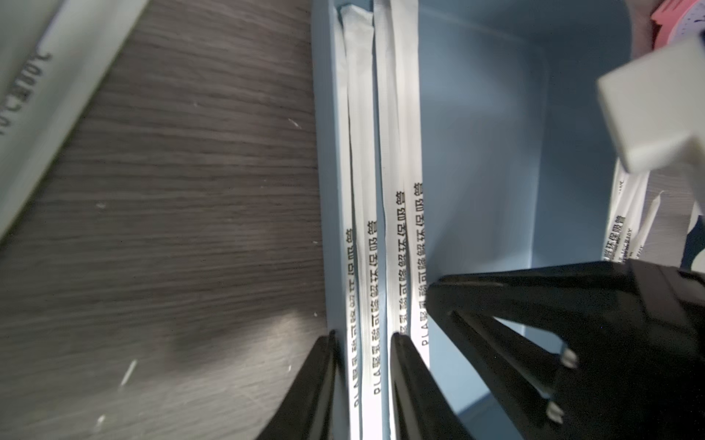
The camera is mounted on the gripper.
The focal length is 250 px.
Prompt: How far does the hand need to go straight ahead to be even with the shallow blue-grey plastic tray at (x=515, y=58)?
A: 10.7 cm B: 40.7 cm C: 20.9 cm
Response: A

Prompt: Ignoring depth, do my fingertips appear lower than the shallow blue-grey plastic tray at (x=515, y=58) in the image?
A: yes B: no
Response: A

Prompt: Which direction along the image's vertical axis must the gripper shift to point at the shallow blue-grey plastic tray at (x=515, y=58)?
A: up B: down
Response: A

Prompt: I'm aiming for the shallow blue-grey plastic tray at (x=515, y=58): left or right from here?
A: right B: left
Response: A

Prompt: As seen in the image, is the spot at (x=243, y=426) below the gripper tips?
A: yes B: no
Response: A

